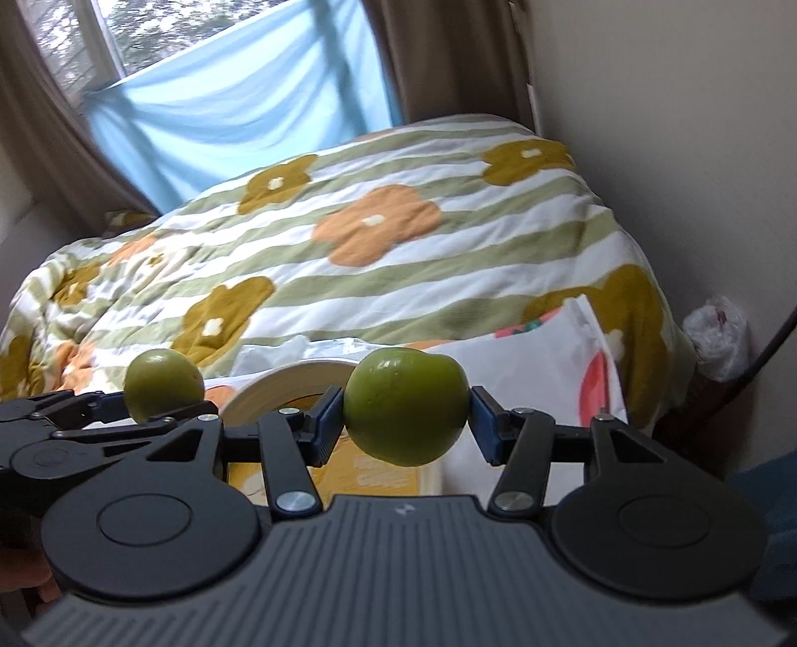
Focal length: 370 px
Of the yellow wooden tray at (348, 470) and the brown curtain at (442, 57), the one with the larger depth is the brown curtain.
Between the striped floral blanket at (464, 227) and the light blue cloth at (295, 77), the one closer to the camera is the striped floral blanket.
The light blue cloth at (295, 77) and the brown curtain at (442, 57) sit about 58 cm from each other.
